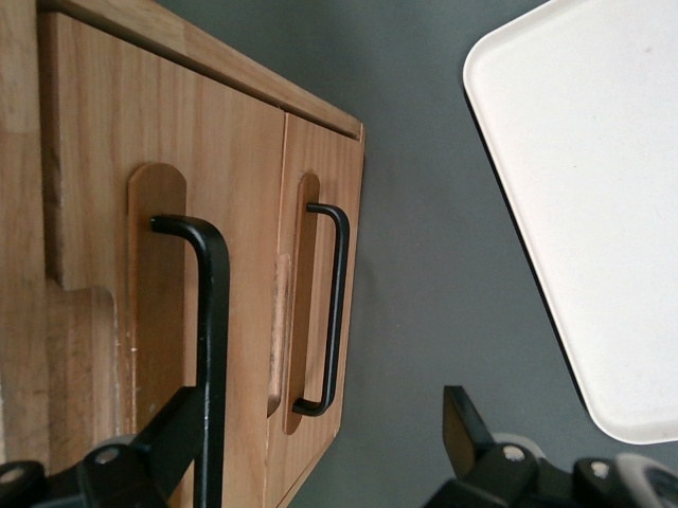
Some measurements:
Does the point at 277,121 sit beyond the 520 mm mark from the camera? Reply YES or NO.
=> NO
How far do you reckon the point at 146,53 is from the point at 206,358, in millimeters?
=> roughly 123 mm
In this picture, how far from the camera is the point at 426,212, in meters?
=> roughly 0.409 m
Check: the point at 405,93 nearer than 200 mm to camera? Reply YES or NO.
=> NO
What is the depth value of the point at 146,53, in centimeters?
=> roughly 15.8 cm
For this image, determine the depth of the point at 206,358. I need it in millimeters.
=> roughly 165 mm
